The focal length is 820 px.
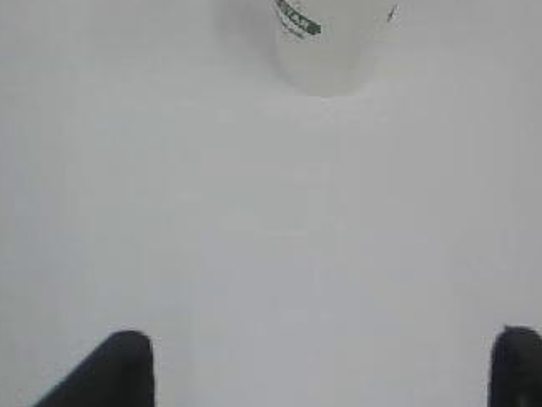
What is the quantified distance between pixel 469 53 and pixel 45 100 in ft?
0.829

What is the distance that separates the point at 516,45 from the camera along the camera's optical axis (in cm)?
50.3

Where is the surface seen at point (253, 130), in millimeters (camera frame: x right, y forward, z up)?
(-10, 456, 41)

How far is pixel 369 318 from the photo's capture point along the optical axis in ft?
1.279

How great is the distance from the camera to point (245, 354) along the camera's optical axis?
377 millimetres

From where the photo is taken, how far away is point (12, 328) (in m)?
0.382

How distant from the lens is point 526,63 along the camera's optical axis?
0.493 metres

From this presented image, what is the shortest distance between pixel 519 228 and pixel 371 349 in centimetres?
10.8

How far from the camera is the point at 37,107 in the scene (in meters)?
0.459

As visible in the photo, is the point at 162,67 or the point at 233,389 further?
the point at 162,67

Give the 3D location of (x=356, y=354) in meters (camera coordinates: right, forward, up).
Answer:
(0.040, 0.379, -0.070)

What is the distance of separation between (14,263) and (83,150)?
0.244 ft

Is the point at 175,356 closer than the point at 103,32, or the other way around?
the point at 175,356

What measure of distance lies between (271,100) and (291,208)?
77mm

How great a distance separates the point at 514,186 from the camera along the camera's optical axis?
0.438 metres

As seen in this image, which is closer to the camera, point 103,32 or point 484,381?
point 484,381

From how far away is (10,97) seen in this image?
1.518ft

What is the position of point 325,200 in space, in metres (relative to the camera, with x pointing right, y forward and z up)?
(0.028, 0.429, 0.002)

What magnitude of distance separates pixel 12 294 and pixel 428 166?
0.222 m

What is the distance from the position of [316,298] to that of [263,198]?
0.064m

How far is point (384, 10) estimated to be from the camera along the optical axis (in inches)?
16.57
